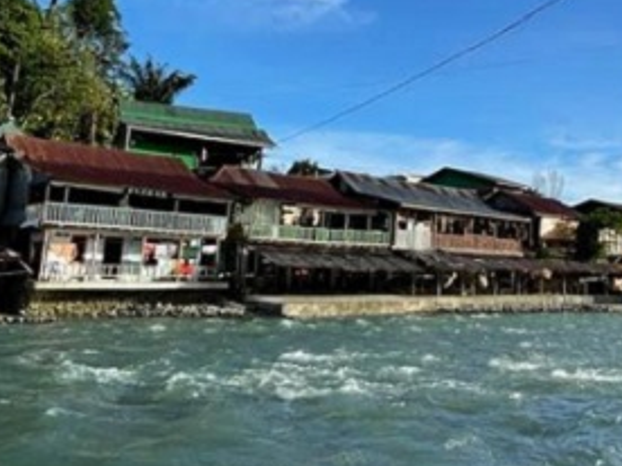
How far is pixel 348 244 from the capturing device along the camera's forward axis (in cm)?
3401

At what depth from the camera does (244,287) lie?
3028cm

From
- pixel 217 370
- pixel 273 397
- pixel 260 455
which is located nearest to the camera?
pixel 260 455

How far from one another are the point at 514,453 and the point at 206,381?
6.78m

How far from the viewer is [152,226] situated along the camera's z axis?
27.5 meters

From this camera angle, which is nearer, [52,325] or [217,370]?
[217,370]

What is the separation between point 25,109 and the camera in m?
37.0

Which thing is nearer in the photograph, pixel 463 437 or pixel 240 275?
pixel 463 437

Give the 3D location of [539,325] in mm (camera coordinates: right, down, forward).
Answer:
(8941, 3546, 28435)

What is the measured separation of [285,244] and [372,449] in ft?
72.9

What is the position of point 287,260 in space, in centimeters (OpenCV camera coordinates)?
(-58, 92, 2982)

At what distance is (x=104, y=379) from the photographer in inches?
596

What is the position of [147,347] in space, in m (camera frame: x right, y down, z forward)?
(-3.54, 2.59, 19.30)

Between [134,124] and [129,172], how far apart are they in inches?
424

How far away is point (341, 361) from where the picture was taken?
58.0ft

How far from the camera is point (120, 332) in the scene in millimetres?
22096

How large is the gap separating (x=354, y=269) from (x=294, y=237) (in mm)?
3049

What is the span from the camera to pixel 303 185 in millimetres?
34879

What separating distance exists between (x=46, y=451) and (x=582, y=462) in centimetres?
662

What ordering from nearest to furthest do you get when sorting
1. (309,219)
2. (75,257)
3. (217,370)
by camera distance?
(217,370) → (75,257) → (309,219)

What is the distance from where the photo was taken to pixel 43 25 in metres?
37.9

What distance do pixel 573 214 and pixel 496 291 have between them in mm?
10281

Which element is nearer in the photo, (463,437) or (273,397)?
(463,437)
